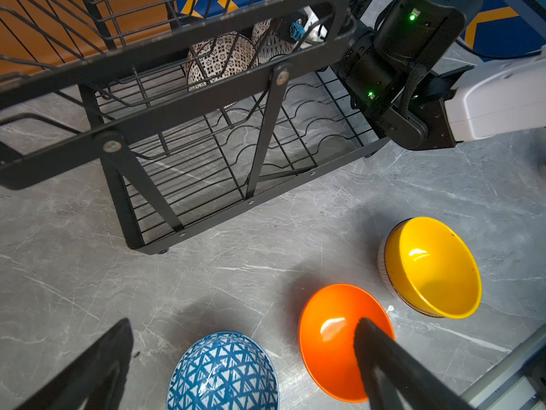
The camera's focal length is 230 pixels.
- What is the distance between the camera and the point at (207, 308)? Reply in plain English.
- I'd estimate 30.5 cm.
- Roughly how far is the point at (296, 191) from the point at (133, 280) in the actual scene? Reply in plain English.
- I'd say 26.9 cm.
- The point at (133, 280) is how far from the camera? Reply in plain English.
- That's 29.6 cm.
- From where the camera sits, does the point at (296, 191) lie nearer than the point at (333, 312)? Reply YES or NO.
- NO
